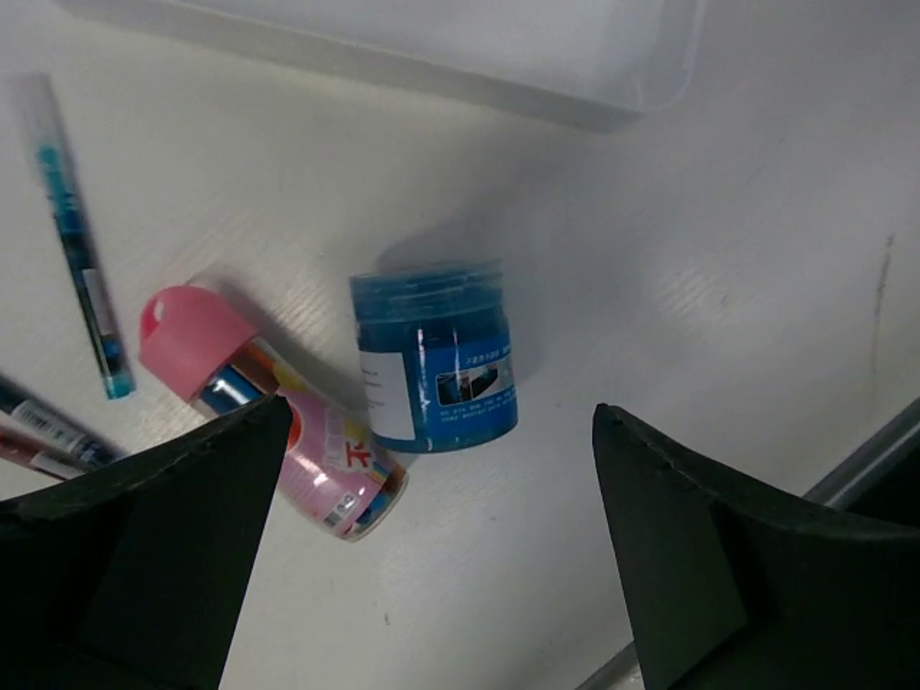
The thin blue pen at pixel (x=30, y=89), left or right of the fingertips, and how much?
17.7 centimeters left

how far ahead of the gripper tips is the thin blue pen at pixel (x=30, y=89) along its axis
approx. 15.2 centimeters

